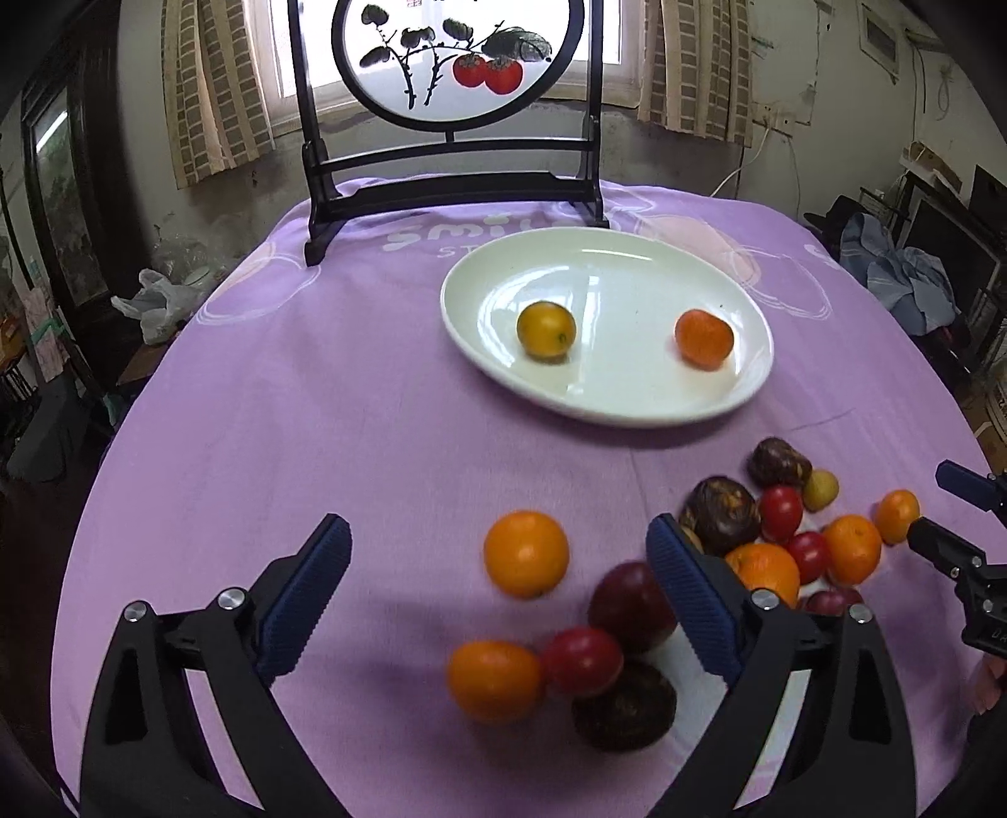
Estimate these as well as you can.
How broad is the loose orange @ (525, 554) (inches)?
1.4 in
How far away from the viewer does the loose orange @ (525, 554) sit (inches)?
5.8 in
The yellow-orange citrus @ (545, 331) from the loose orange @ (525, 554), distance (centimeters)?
13.9 cm
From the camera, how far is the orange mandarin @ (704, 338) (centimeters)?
22.9 cm
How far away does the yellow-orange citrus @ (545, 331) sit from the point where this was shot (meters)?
0.234 m
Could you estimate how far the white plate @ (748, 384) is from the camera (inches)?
8.1 in
